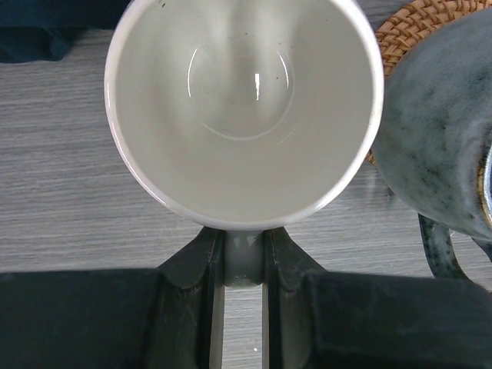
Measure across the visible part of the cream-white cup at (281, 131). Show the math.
Physical span: about 7.7 cm
Edge pixels: (111, 131), (376, 131)
Span in pixels = 376 - 111 = 265 px
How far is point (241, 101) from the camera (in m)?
0.14
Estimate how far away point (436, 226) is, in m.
0.17
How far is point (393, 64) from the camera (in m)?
0.17
